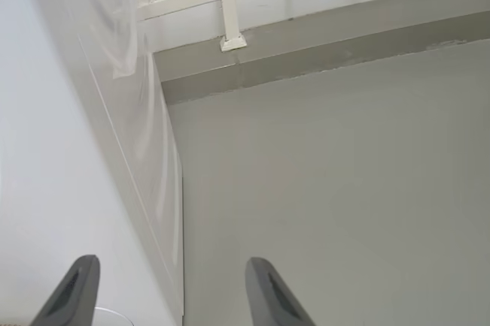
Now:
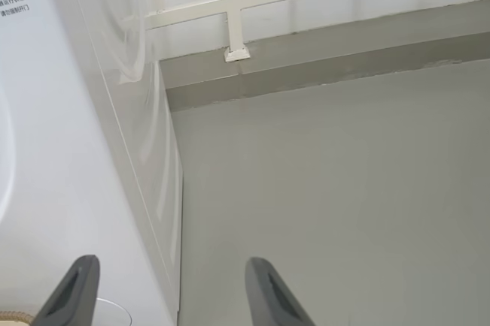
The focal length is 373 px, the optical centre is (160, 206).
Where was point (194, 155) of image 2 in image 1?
[193, 149]
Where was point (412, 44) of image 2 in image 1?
[414, 26]
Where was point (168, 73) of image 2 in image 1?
[162, 65]
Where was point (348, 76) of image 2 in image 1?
[349, 61]
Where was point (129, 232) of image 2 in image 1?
[127, 238]
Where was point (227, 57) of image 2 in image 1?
[223, 46]
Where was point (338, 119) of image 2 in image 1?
[340, 106]
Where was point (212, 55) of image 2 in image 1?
[208, 44]
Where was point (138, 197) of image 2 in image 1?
[135, 200]
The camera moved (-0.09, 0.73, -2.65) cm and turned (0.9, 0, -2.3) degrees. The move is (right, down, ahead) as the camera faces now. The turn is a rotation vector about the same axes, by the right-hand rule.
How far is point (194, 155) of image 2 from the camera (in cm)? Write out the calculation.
Same point in image 1: (193, 149)
Lens distortion: small
Corrected for the turn = (193, 149) rotated by (-0.9, 0, 2.3) degrees = (195, 156)
Parallax in x = 195 − 194 = 1 px, too small to triangulate
Depth ≈ 82.3 cm
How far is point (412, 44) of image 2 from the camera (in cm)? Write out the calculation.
Same point in image 1: (414, 26)
Lens distortion: too large to triangulate
Depth ≈ 83.6 cm
